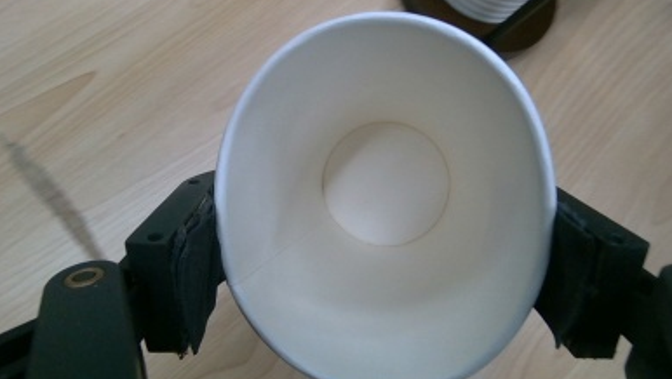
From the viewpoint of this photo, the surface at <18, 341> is 2.3 inches away.
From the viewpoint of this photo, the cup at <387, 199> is 5.6 inches away.
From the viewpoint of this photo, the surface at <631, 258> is 2.7 inches away.
